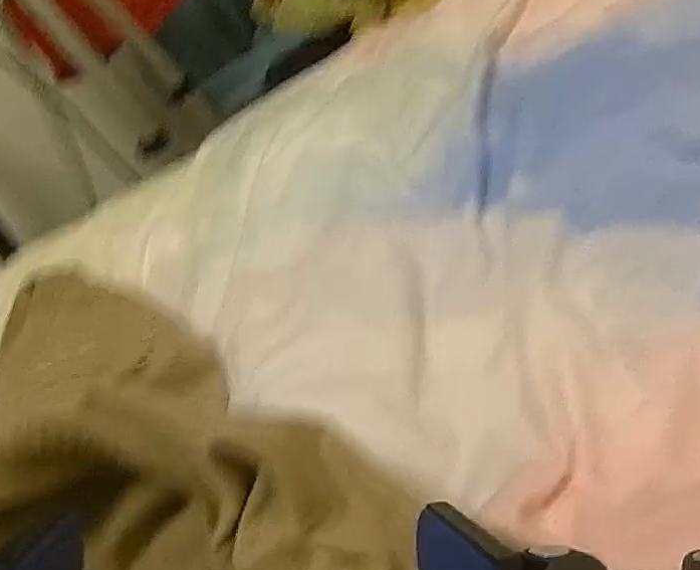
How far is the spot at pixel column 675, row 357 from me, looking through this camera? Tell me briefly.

Roughly 231 mm from the viewpoint.

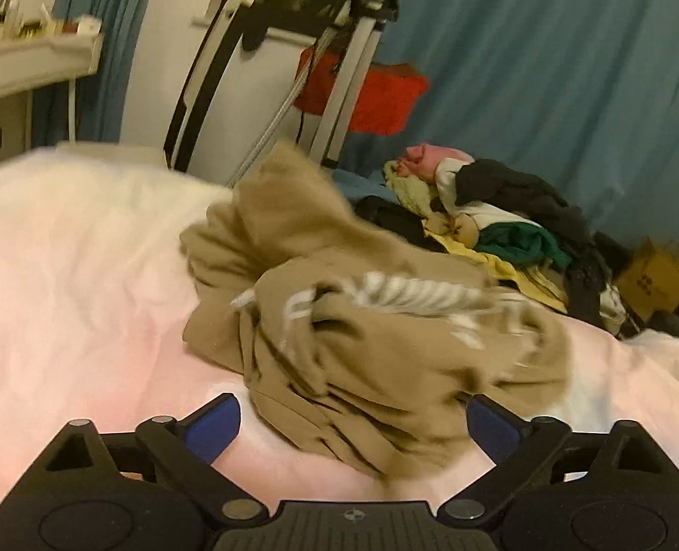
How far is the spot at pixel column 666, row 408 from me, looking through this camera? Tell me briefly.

Roughly 396 mm from the viewpoint.

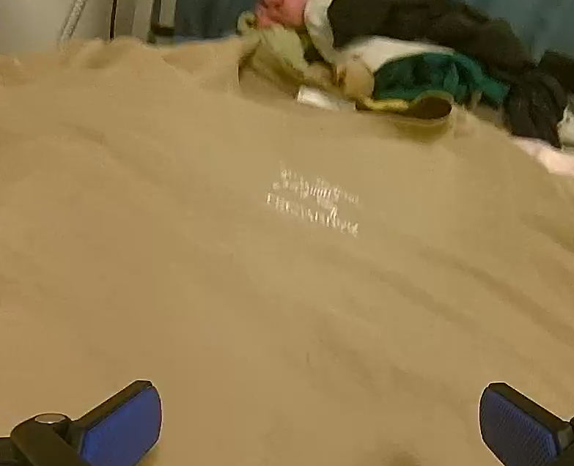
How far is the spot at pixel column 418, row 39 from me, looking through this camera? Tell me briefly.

Roughly 1078 mm from the viewpoint.

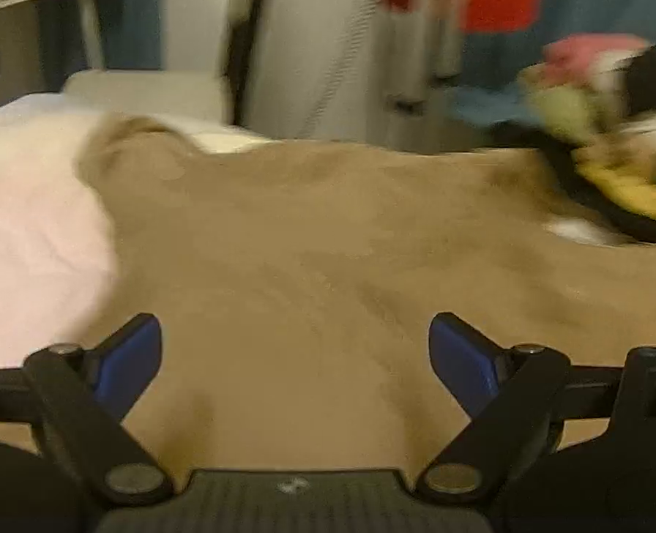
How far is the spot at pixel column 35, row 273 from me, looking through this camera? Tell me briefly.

Roughly 295 mm from the viewpoint.

